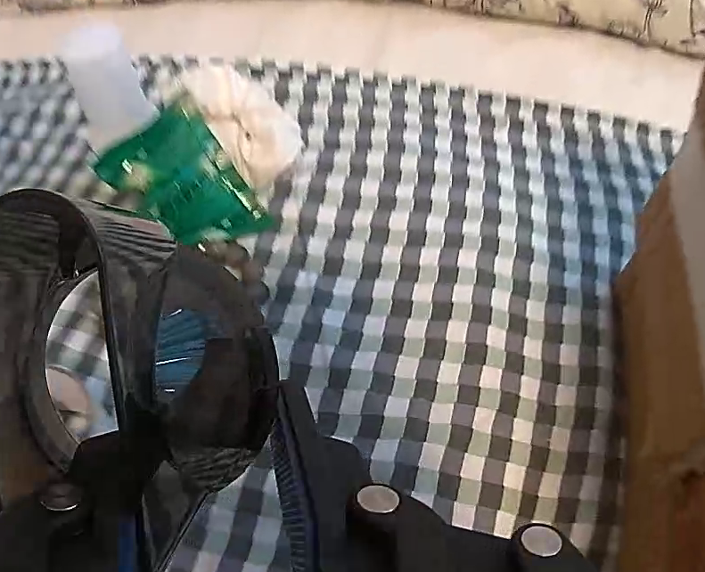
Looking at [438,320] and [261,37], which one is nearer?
[438,320]

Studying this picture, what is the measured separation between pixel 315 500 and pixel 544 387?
177 millimetres

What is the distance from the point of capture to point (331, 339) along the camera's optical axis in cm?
24.5

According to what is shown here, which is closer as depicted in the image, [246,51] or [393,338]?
[393,338]

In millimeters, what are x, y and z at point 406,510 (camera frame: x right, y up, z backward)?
(10, -34, -80)

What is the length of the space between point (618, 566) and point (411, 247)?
18.1cm

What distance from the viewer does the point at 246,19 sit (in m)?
0.40

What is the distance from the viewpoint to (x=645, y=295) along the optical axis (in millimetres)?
215

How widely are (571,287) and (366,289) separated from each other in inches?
4.13

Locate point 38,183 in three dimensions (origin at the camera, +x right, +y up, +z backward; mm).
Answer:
(-190, 62, -293)

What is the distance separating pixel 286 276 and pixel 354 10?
26.5 cm

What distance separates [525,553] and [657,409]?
0.15m

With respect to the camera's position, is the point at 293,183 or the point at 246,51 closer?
the point at 293,183

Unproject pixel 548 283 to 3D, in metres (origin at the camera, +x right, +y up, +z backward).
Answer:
(0.099, 0.000, -0.263)

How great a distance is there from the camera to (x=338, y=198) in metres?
0.29

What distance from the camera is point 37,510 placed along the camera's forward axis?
0.217 feet

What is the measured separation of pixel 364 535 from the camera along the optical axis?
7.7 centimetres

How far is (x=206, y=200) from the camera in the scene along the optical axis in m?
0.27

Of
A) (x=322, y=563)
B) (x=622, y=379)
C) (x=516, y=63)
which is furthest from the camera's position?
(x=516, y=63)

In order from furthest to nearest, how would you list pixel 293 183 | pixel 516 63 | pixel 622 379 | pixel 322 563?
pixel 516 63 → pixel 293 183 → pixel 622 379 → pixel 322 563

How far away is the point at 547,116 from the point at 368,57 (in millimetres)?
134

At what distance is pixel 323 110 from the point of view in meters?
0.33

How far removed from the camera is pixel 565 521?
0.20 meters
